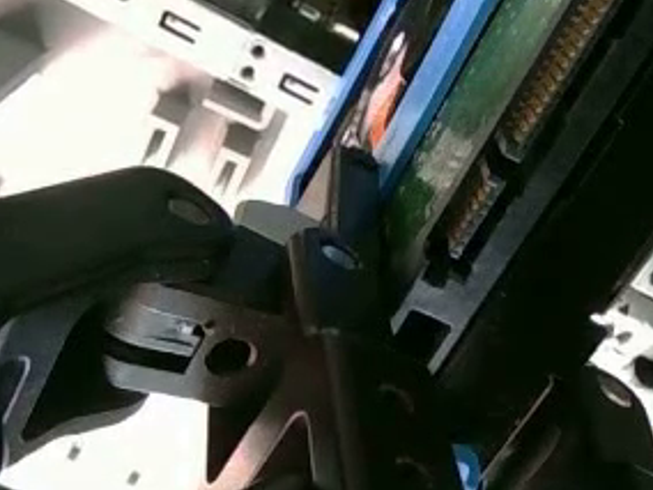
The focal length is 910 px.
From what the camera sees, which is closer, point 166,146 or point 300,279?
point 300,279

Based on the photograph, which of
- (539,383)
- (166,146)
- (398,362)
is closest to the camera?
(398,362)

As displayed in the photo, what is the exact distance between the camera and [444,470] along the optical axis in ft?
0.279

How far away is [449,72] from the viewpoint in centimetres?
14.8

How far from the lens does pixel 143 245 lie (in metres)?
0.106

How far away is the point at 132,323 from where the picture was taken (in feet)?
0.364

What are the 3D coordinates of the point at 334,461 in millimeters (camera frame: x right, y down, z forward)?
(1, 20, 82)

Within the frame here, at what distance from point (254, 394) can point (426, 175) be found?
0.044 m

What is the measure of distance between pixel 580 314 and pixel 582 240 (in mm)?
11

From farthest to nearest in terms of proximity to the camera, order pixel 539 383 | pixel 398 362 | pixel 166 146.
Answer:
pixel 166 146 > pixel 539 383 > pixel 398 362

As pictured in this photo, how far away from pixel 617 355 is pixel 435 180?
0.248m

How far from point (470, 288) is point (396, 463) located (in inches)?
1.73

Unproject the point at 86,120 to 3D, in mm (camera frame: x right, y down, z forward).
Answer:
(-117, -60, 453)

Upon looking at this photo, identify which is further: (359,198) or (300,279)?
(359,198)

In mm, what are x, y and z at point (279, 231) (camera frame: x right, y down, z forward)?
(-7, -2, 135)

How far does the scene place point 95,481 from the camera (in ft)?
1.869

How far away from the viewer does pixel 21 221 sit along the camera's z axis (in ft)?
0.328

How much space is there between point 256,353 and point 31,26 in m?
0.361

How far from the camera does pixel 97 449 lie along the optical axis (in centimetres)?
55.8

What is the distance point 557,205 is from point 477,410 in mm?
33

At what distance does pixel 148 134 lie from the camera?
0.438m

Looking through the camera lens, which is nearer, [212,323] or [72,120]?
[212,323]

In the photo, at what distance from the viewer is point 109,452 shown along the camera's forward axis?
1.834 feet
